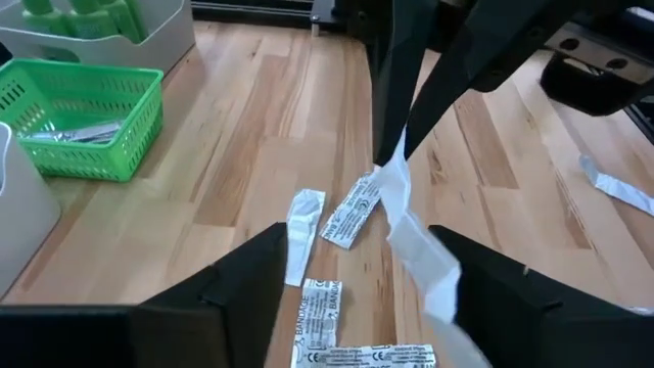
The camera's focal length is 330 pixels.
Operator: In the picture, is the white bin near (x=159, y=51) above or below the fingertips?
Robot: Above.
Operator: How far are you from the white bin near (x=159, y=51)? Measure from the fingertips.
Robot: Around 40.1 centimeters.
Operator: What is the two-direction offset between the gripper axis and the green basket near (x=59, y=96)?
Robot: Left by 29.9 centimeters / up by 2.7 centimeters.
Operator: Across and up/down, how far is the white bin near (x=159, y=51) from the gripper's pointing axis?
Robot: Left by 21.6 centimeters / up by 7.4 centimeters.
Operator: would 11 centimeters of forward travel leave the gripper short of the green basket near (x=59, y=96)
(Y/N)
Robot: Y.
